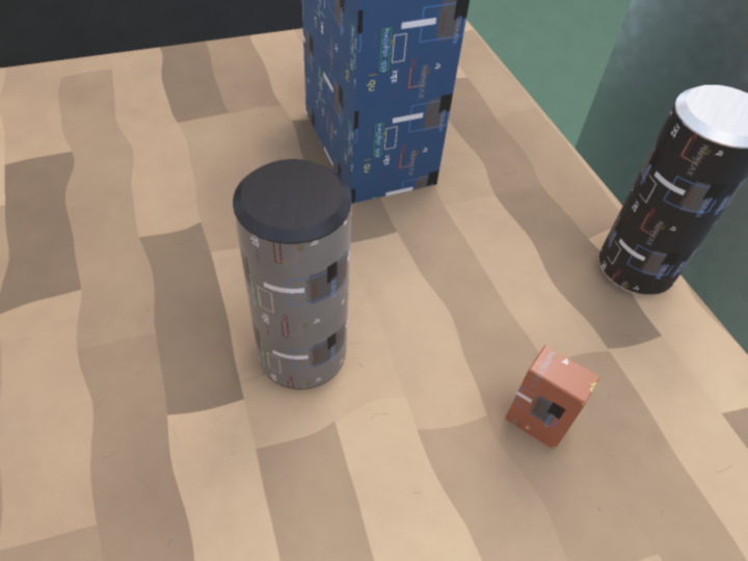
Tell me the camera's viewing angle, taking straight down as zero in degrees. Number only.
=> 39
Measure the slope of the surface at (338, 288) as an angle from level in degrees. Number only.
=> 90
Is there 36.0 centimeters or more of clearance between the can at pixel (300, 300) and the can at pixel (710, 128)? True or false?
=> False
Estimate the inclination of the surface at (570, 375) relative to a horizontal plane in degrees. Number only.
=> 0
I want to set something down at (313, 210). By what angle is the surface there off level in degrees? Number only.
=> 0
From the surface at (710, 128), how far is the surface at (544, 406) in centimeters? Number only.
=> 16.9
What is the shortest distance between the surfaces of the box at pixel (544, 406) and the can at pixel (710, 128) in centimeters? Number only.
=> 11.4
